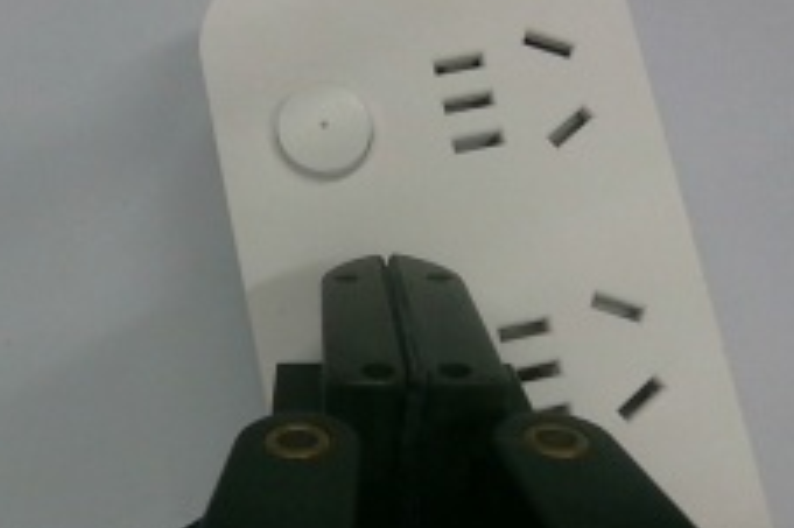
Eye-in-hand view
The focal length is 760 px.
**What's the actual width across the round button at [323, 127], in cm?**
I'd estimate 1.5 cm.

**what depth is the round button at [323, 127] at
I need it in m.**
I'd estimate 0.115 m.

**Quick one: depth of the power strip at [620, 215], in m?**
0.114 m from the camera.

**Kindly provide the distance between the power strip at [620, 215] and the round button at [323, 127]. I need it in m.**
Best guess: 0.047 m.

